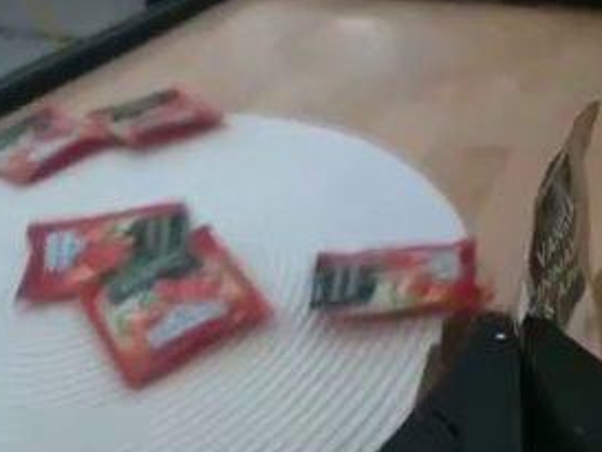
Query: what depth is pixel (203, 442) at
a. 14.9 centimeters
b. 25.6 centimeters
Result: b
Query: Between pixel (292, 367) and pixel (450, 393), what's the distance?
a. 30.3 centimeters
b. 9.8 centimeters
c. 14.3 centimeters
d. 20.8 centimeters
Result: d
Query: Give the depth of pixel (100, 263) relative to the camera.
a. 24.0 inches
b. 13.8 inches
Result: b
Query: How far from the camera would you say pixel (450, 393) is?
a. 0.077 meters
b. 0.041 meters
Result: a
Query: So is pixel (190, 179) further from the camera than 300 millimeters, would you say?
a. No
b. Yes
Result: b
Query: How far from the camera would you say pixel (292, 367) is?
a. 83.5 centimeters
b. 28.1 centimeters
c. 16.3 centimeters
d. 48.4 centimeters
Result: b
